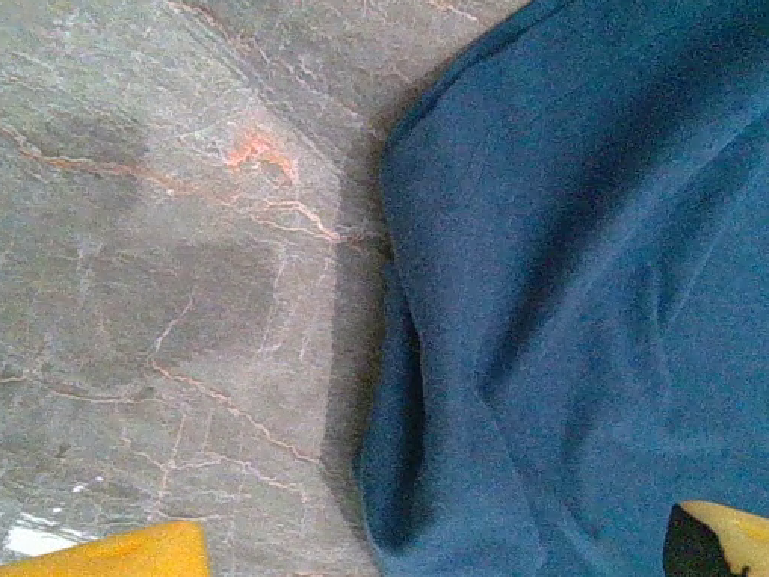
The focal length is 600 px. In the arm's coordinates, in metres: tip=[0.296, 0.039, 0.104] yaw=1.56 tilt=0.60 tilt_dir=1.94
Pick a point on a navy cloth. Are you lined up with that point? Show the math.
Navy cloth: at (650, 192)
Spot straight below the gripper: (262, 373)
Error right in the picture ≈ 0.138 m
Error up in the picture ≈ 0.046 m
Picture right, in the arm's axes = (cos(yaw), sin(yaw)) = (cos(1.56), sin(1.56)) = (0.011, 1.000)
Picture up, in the arm's axes = (-sin(yaw), cos(yaw)) = (-1.000, 0.011)
Move = error right × picture right + error up × picture up = 0.138 × (0.011, 1.000) + 0.046 × (-1.000, 0.011) = (-0.044, 0.139) m
Goal = tip + move = (0.296, 0.039) + (-0.044, 0.139) = (0.252, 0.178) m
Distance to move = √((-0.044)² + 0.139²) = 0.146 m
Lined up (within 0.02 m)? 0.146 ≥ 0.02, so no
